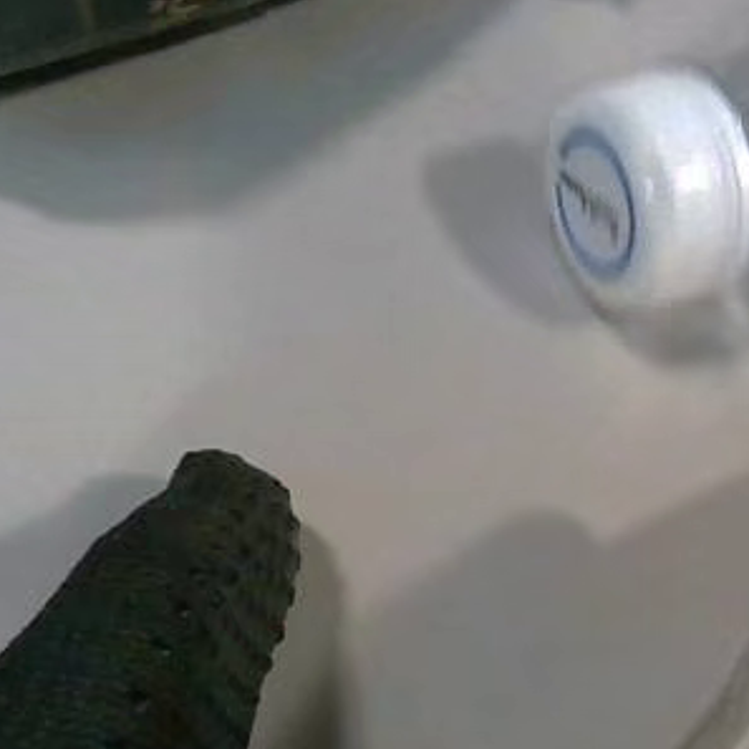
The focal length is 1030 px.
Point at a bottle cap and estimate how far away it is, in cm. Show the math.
Location: (651, 190)
Endpoints: (617, 79), (692, 304)
Span in the image = √((692 − 617)² + (304 − 79)²) = 237 px
Real span ≈ 3.1 cm
Depth = focal length × real span ÷ span in the image = 1030 × 3.1 ÷ 237 = 13.5 cm
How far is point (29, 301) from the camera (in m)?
0.115
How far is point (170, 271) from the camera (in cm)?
12.4
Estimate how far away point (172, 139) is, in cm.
13.6
